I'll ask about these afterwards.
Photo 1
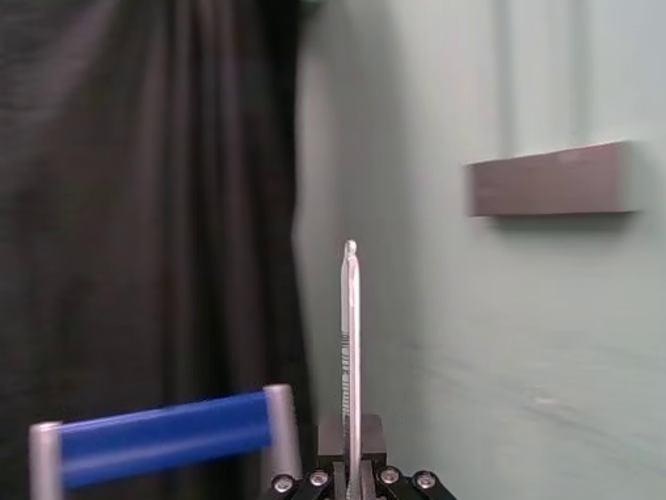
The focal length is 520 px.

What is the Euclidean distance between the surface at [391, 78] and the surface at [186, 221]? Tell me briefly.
Straight line: 537 millimetres.
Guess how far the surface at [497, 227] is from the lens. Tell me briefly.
855 millimetres, roughly.
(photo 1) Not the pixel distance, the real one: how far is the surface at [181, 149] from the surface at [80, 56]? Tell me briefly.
approx 345 millimetres
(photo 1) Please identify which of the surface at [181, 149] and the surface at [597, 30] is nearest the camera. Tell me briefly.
The surface at [597, 30], it seems.
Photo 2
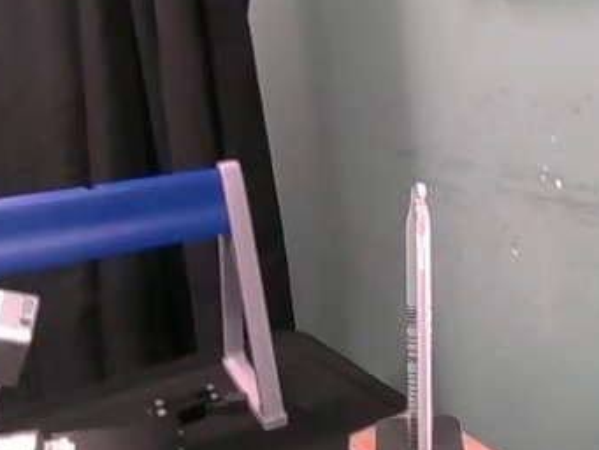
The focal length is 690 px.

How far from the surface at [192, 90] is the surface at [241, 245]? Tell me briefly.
~383 millimetres
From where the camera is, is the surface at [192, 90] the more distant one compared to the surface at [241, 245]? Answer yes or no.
Yes.
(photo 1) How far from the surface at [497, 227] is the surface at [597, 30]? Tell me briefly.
I'd say 318 millimetres.
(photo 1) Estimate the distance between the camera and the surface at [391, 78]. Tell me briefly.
The surface at [391, 78] sits about 1075 millimetres away.
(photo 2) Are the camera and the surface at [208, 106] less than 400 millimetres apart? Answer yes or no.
No.
